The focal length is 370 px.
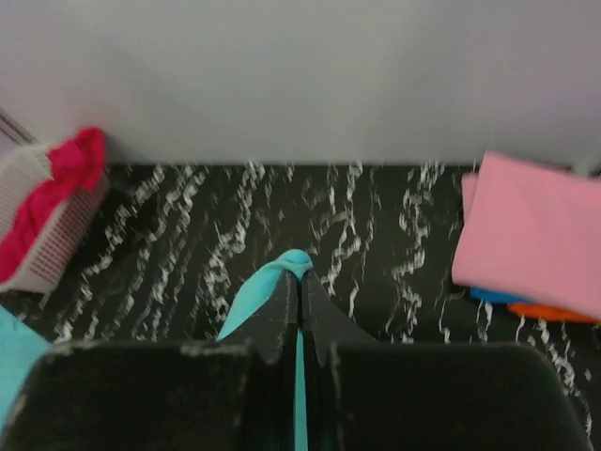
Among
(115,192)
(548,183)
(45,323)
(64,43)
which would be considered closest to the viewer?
(548,183)

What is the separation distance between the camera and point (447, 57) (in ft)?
1.672

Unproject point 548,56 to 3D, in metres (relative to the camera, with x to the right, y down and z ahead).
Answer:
(0.323, -0.228, 0.480)

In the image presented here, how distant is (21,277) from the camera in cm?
63.4

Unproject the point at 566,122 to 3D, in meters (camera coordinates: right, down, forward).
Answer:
(0.405, -0.165, 0.562)

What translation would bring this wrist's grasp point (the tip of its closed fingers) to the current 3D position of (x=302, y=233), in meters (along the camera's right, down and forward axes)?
(-0.001, -0.012, 0.526)

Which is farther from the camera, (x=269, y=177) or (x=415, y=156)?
(x=269, y=177)

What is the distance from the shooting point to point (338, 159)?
0.739 metres

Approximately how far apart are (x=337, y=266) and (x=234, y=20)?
15.99 inches

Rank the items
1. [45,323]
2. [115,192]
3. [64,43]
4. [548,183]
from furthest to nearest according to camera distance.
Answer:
[115,192], [45,323], [64,43], [548,183]

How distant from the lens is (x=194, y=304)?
2.114 feet

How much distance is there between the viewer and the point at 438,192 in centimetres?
66.1

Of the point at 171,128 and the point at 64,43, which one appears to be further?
the point at 171,128

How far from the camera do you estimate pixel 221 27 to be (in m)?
0.533

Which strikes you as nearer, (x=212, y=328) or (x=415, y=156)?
(x=212, y=328)

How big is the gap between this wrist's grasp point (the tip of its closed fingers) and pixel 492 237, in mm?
469

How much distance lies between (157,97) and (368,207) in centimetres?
44.0

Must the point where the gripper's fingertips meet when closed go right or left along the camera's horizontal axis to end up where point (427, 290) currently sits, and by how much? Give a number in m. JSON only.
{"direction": "right", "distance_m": 0.193}

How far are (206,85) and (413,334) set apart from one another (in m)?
0.529

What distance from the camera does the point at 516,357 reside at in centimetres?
3.4

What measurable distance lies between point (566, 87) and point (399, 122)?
0.238 m

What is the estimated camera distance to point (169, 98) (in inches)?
26.54

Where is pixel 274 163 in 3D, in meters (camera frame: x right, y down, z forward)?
(-0.063, -0.139, 0.783)

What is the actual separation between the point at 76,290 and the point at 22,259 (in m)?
0.119

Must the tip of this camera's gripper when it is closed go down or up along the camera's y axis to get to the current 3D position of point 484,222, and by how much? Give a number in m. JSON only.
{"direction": "up", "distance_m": 0.030}

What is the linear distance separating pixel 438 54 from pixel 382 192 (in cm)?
25.1

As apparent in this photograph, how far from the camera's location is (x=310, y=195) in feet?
2.354
